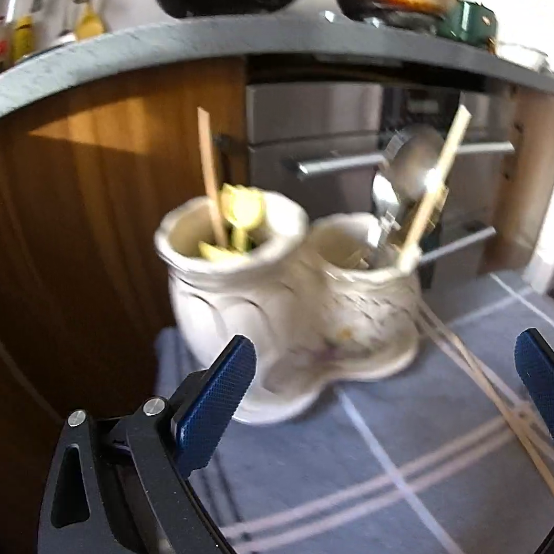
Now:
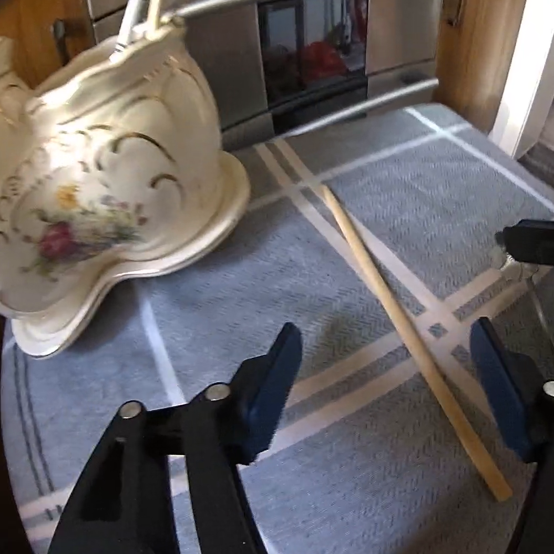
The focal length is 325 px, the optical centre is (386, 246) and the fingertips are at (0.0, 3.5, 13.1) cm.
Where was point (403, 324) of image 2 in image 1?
[505, 412]
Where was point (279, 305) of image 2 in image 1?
[438, 402]
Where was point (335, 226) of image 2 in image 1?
[462, 358]
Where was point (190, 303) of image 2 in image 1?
[379, 398]
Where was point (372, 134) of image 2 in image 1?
[473, 296]
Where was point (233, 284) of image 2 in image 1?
[406, 389]
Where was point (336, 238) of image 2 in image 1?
[464, 365]
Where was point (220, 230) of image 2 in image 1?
[408, 357]
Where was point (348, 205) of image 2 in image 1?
[468, 345]
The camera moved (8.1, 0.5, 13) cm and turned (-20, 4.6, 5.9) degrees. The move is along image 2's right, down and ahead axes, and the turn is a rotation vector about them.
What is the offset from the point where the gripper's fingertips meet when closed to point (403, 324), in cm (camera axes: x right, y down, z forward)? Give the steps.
In image 1: (505, 412)
Lens distortion: too large to triangulate
Estimated depth ≈ 14.4 cm
Right of the camera ≈ 0.8 cm
Down from the camera ≈ 3.6 cm
From the fingertips = (right, down, depth) - fingertips = (0.8, 3.6, 14.4) - (0.0, 3.5, 13.1) = (0.8, 0.1, 1.3) cm
Is that point where the fingertips would close? maybe
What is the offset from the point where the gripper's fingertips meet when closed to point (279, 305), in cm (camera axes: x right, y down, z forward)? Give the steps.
In image 1: (438, 402)
Lens distortion: too large to triangulate
Estimated depth ≈ 14.6 cm
Right of the camera ≈ -5.0 cm
Down from the camera ≈ 2.8 cm
From the fingertips = (right, down, depth) - fingertips = (-5.0, 2.8, 14.6) - (0.0, 3.5, 13.1) = (-5.0, -0.7, 1.5) cm
Is that point where the fingertips would close? no
